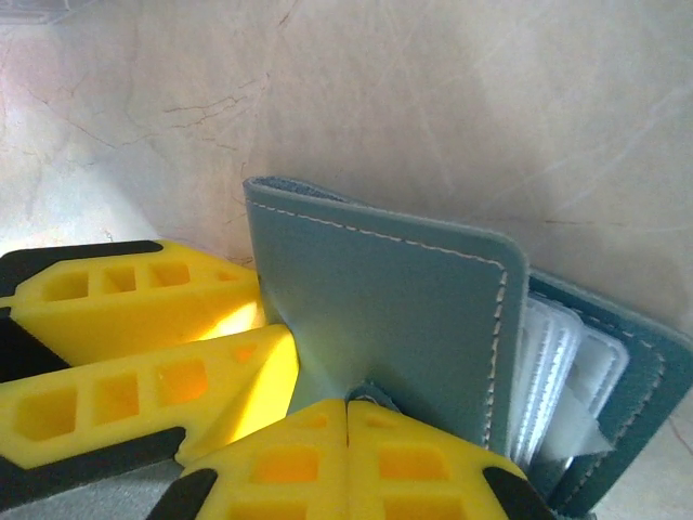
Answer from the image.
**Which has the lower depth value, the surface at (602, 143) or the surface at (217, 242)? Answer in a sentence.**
Between the surface at (602, 143) and the surface at (217, 242), the one that comes first in depth is the surface at (602, 143).

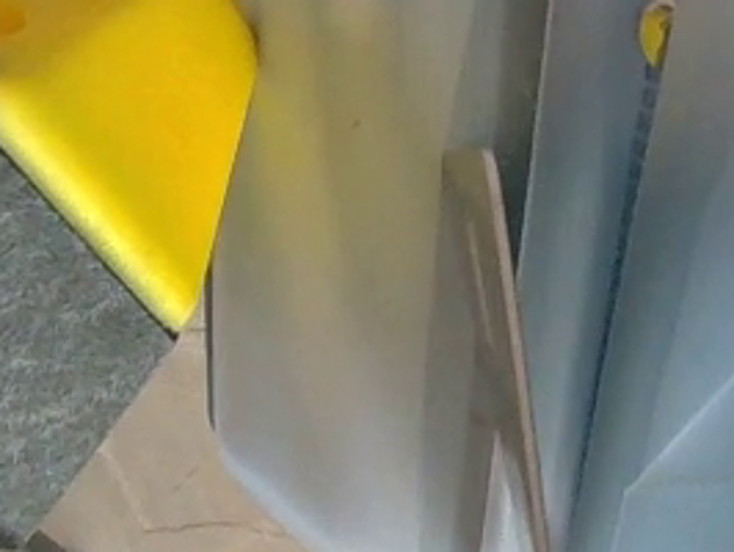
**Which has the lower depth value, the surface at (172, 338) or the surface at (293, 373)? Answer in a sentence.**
Between the surface at (172, 338) and the surface at (293, 373), the one that comes first in depth is the surface at (172, 338).

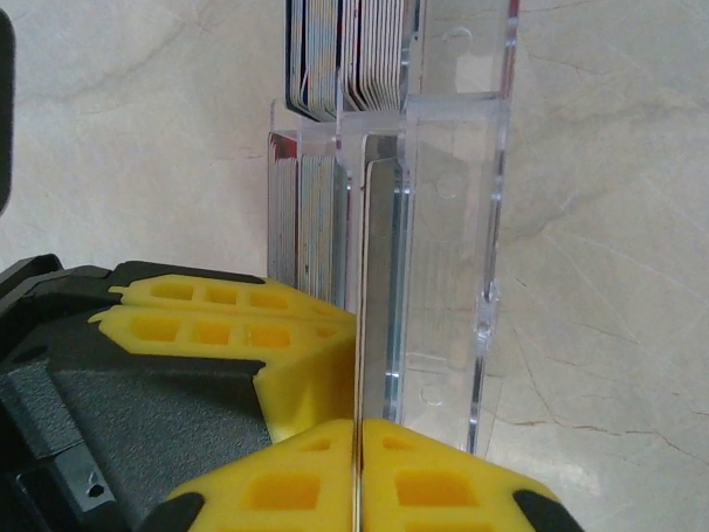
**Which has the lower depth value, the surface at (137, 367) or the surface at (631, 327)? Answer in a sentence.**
Between the surface at (137, 367) and the surface at (631, 327), the one that comes first in depth is the surface at (137, 367).

